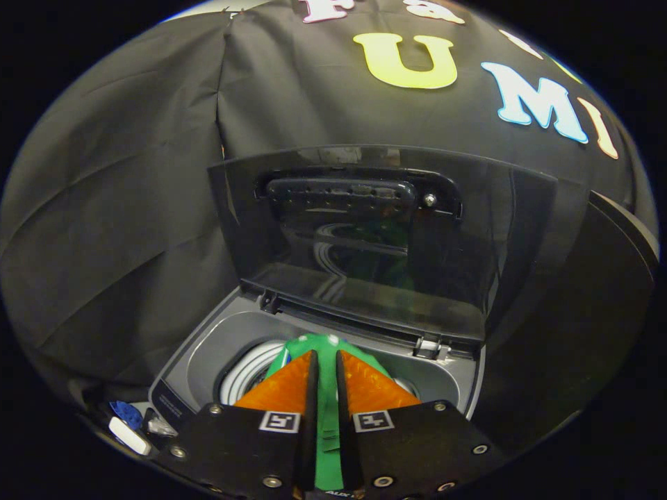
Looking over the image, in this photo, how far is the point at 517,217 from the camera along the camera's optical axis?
0.466 ft

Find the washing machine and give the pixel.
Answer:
[206, 347]

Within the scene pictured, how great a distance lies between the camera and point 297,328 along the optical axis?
286mm

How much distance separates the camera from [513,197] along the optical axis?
135 millimetres

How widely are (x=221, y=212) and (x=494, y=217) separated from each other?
30.3 centimetres

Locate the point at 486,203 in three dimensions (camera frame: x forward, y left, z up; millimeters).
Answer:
(150, -123, 45)

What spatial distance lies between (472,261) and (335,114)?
2.059 feet

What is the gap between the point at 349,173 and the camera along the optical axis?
7.32 inches

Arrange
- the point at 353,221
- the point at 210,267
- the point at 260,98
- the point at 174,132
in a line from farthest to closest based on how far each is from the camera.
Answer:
the point at 210,267, the point at 260,98, the point at 174,132, the point at 353,221

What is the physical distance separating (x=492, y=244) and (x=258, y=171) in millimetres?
240

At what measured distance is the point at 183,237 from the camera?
60.1cm

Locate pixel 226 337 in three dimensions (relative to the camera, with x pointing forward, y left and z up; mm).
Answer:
(301, 167, -153)

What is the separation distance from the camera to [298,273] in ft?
0.923

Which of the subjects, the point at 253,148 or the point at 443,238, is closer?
the point at 443,238

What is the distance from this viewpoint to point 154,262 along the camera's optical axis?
1.787ft

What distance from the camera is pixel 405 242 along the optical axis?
203 mm

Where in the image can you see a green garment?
(328, 430)

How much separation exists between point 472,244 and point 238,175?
0.823ft

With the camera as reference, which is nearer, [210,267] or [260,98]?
[260,98]
